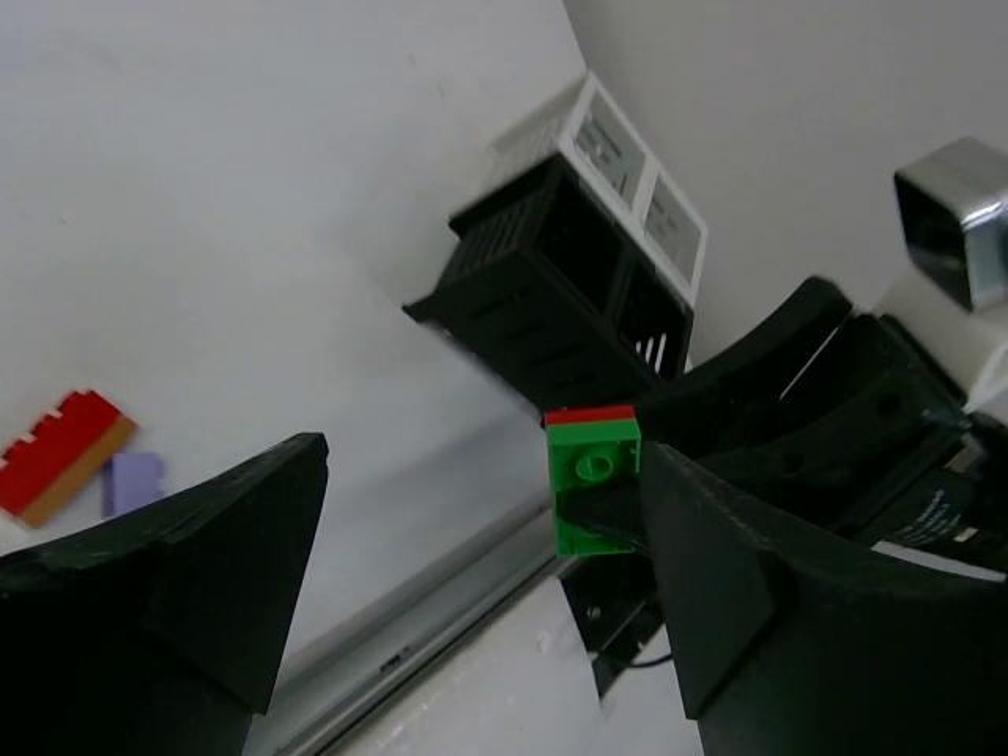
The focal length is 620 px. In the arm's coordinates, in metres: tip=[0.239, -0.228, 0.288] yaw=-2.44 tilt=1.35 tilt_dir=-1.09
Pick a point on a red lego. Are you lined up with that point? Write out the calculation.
Red lego: pixel (51, 463)
Spot straight below the gripper: (151, 545)
Gap right in the picture ≈ -0.058 m
Gap up in the picture ≈ 0.029 m
Picture right, in the arm's axes = (cos(yaw), sin(yaw)) = (cos(-2.44), sin(-2.44)) = (-0.764, -0.645)
Picture up, in the arm's axes = (-sin(yaw), cos(yaw)) = (0.645, -0.764)
Move = gap right × picture right + gap up × picture up = -0.058 × (-0.764, -0.645) + 0.029 × (0.645, -0.764) = (0.063, 0.015) m
Goal = tip + move = (0.239, -0.228) + (0.063, 0.015) = (0.302, -0.213) m
Length of the move = √(0.063² + 0.015²) = 0.065 m
Lined up (within 0.02 m)? 0.065 ≥ 0.02, so no
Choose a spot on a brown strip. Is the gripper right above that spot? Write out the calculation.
Brown strip: pixel (114, 440)
Spot straight below the gripper: (151, 545)
Gap right in the picture ≈ -0.035 m
Gap up in the picture ≈ 0.045 m
Picture right, in the arm's axes = (cos(yaw), sin(yaw)) = (cos(-2.44), sin(-2.44)) = (-0.764, -0.645)
Picture up, in the arm's axes = (-sin(yaw), cos(yaw)) = (0.645, -0.764)
Move = gap right × picture right + gap up × picture up = -0.035 × (-0.764, -0.645) + 0.045 × (0.645, -0.764) = (0.056, -0.012) m
Goal = tip + move = (0.239, -0.228) + (0.056, -0.012) = (0.295, -0.240) m
Length of the move = √(0.056² + (-0.012)²) = 0.057 m
Lined up (within 0.02 m)? 0.057 ≥ 0.02, so no
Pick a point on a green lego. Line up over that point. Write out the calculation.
Green lego: pixel (589, 452)
Spot straight below the gripper: (151, 545)
Gap right in the picture ≈ 0.070 m
Gap up in the picture ≈ 0.018 m
Picture right, in the arm's axes = (cos(yaw), sin(yaw)) = (cos(-2.44), sin(-2.44)) = (-0.764, -0.645)
Picture up, in the arm's axes = (-sin(yaw), cos(yaw)) = (0.645, -0.764)
Move = gap right × picture right + gap up × picture up = 0.070 × (-0.764, -0.645) + 0.018 × (0.645, -0.764) = (-0.042, -0.059) m
Goal = tip + move = (0.239, -0.228) + (-0.042, -0.059) = (0.197, -0.287) m
Length of the move = √((-0.042)² + (-0.059)²) = 0.072 m
Lined up before moving (within 0.02 m)? 0.072 ≥ 0.02, so no
